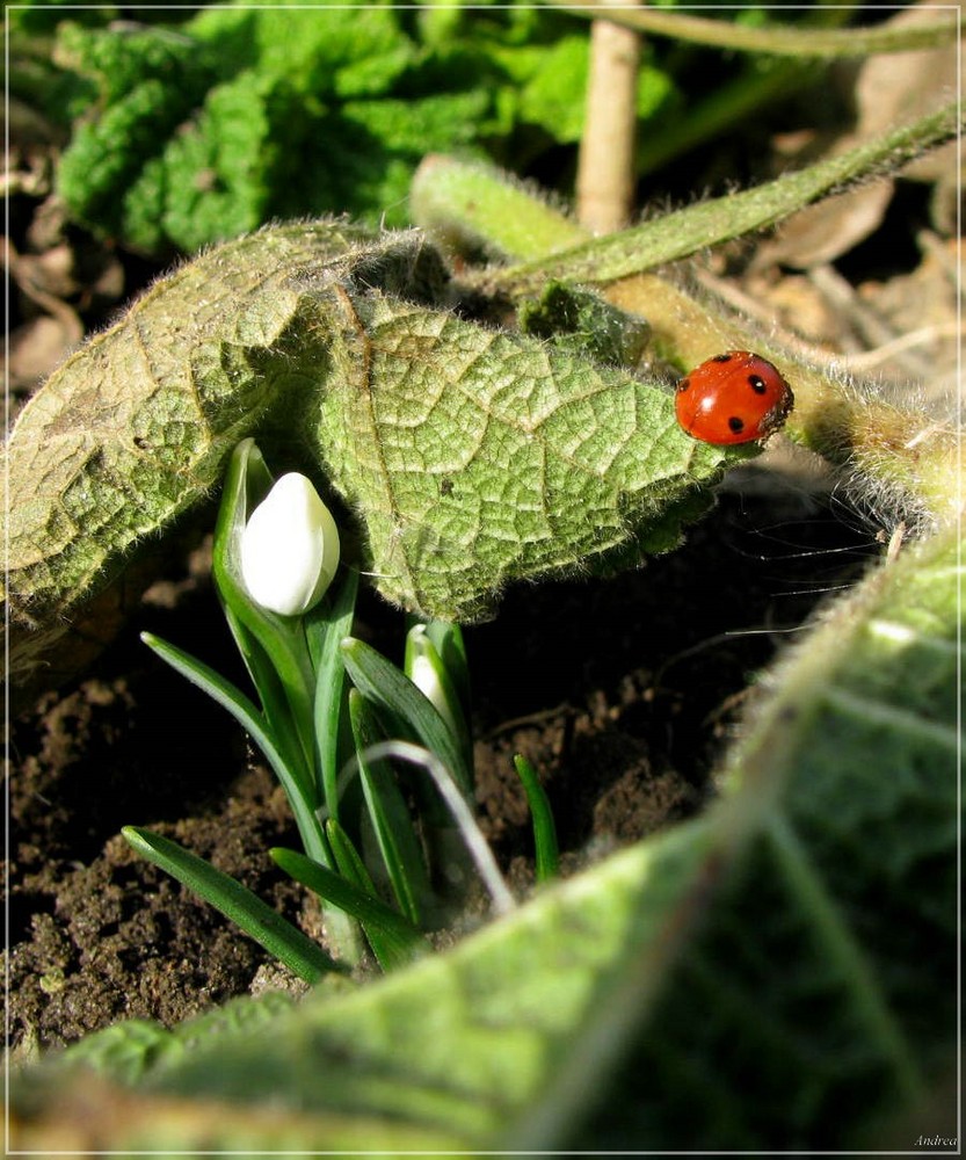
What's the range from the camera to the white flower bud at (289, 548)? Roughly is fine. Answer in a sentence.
I'd estimate 105 mm.
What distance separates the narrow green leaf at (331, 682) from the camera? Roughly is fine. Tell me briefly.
109 mm.
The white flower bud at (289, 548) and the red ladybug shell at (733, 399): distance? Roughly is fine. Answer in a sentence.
The distance is about 29 mm.
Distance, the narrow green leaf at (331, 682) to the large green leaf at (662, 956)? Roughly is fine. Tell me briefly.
Around 41 mm, point to point.
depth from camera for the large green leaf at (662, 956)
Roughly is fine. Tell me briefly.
Somewhere near 73 mm.
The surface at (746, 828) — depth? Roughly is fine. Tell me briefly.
77 mm or so.
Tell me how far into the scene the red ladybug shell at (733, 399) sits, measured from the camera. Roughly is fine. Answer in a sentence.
The depth is 103 mm.
